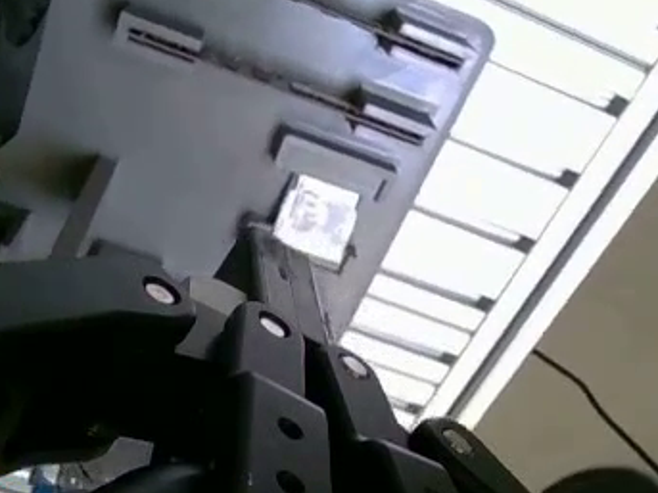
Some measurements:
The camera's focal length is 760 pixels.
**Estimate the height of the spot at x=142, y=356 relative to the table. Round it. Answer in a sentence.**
It's 26 centimeters up.

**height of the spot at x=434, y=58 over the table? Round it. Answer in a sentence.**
Its height is 2 centimeters.

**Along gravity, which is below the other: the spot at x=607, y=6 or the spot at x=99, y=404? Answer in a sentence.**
It's the spot at x=607, y=6.

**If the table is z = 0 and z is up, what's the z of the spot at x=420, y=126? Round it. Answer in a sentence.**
Its height is 2 centimeters.

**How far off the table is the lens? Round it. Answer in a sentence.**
The camera is at 35 centimeters.

